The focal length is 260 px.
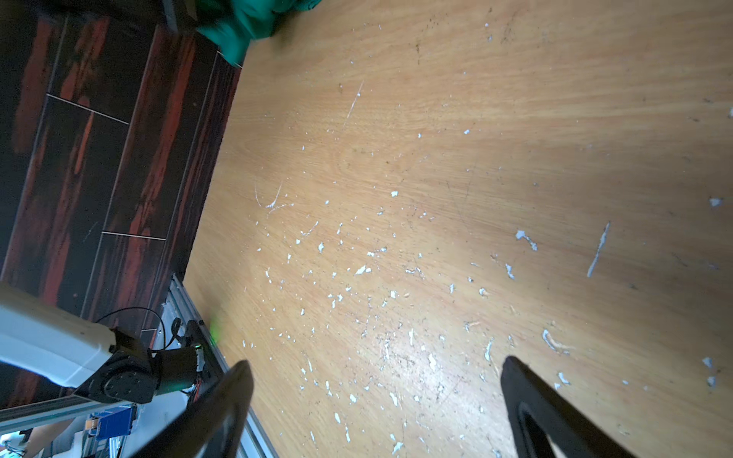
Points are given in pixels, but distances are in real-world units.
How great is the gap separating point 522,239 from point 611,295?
0.052 m

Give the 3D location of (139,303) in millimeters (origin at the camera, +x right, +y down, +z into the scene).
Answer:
(-581, 184, 647)

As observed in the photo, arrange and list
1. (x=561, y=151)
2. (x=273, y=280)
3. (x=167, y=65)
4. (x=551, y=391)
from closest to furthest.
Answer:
1. (x=551, y=391)
2. (x=561, y=151)
3. (x=273, y=280)
4. (x=167, y=65)

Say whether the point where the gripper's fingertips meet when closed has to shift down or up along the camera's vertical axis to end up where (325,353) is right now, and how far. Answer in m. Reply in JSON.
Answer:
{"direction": "down", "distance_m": 0.080}

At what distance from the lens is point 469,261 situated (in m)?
0.195

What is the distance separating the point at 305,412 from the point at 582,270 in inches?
11.44

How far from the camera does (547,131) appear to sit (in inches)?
6.92

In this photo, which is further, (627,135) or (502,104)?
(502,104)

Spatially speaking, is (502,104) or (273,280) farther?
(273,280)

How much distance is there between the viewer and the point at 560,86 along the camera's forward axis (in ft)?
0.573

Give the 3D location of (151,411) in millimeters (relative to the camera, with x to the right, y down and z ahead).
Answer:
(-507, 405, 596)

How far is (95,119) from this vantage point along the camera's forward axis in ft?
1.712

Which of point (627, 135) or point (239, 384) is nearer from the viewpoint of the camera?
point (239, 384)

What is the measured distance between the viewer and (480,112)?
209 millimetres

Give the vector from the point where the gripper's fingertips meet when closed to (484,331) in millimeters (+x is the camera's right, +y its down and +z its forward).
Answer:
(82, 20, 87)

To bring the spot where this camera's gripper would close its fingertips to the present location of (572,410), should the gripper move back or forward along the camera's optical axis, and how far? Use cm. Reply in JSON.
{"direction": "back", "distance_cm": 3.1}

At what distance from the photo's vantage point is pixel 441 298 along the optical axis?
20.5 cm

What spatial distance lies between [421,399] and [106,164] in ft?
2.424

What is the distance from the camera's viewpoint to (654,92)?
5.68 inches

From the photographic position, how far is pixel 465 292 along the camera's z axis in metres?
0.194

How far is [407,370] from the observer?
214mm

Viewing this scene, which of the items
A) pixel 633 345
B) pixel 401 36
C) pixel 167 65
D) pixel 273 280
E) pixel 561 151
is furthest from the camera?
pixel 167 65

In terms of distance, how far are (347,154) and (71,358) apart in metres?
0.430

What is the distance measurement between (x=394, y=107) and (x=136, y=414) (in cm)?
92.1

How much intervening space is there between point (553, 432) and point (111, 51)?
812 millimetres

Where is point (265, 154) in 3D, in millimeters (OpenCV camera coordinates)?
(-184, -117, 453)

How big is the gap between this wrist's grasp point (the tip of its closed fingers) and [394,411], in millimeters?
157
